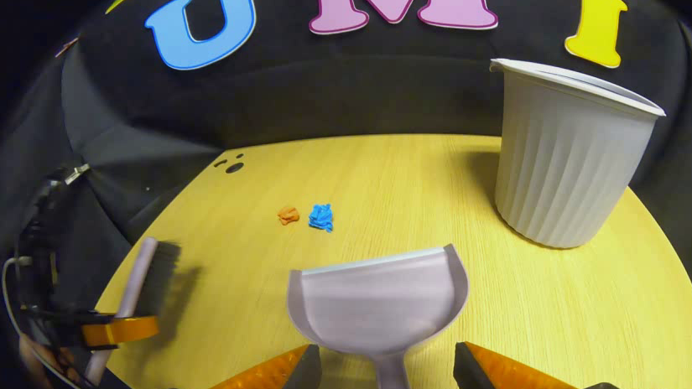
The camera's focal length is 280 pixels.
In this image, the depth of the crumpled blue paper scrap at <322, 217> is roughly 390 millimeters.
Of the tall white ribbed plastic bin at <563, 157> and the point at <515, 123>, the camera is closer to the tall white ribbed plastic bin at <563, 157>.
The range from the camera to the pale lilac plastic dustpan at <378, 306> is 261 millimeters.
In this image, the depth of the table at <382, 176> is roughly 494 millimeters.
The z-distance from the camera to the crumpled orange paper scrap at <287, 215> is 415 millimeters.
